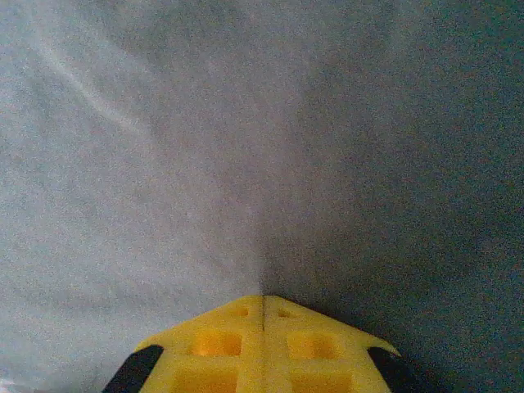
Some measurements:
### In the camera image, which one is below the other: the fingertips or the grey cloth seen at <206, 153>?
The fingertips appear below the grey cloth seen at <206, 153> in the camera image.

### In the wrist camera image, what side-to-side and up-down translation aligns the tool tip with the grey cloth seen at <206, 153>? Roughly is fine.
The alignment correction needed for the grey cloth seen at <206, 153> in the tool frame is 1 cm to the left and 5 cm up.

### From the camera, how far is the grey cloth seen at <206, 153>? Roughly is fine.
The grey cloth seen at <206, 153> sits 8 cm from the camera.

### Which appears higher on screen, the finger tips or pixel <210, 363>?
In the image, the finger tips appear higher than pixel <210, 363>.

